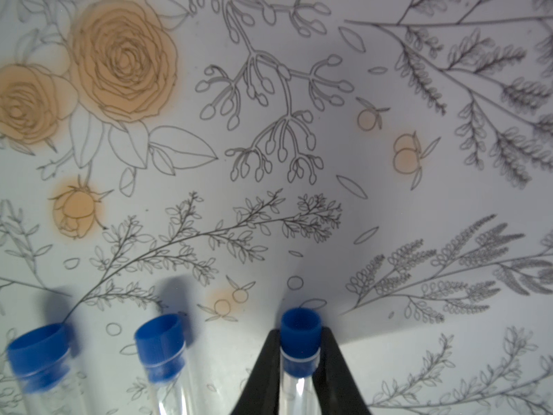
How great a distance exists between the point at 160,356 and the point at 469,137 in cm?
13.8

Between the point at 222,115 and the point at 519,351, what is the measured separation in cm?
15.1

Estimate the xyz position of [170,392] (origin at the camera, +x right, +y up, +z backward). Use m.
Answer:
(-0.046, -0.075, -0.106)

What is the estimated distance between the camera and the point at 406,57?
3.11 inches

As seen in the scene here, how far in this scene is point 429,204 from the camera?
85mm

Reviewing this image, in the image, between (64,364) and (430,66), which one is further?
(64,364)

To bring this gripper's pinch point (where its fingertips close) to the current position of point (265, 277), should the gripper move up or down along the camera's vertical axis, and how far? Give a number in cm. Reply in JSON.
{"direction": "up", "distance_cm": 2.5}

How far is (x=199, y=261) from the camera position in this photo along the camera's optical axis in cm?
9.7

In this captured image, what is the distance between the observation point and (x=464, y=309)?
0.290ft

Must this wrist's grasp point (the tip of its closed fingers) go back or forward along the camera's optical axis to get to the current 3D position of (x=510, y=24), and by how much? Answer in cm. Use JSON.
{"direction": "back", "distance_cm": 2.0}

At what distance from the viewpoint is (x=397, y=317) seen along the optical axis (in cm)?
9.2

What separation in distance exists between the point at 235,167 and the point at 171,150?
0.082 feet

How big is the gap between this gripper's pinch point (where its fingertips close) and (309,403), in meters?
0.027

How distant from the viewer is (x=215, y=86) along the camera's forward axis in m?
0.087

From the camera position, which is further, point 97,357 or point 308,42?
point 97,357

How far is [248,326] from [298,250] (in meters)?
0.038

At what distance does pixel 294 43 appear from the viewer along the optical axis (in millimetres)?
82

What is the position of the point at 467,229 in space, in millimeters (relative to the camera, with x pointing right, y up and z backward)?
(75, -8, -84)

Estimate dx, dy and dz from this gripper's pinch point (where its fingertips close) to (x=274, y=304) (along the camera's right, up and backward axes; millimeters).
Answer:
(-10, 14, -2)

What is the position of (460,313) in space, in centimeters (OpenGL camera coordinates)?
(7.6, -4.1, -8.9)

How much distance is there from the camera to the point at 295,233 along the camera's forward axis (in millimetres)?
91

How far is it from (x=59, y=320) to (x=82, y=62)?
0.097 meters

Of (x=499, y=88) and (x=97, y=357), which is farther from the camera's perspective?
(x=97, y=357)

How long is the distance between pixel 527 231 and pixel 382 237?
56mm

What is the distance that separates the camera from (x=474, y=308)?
3.46 inches
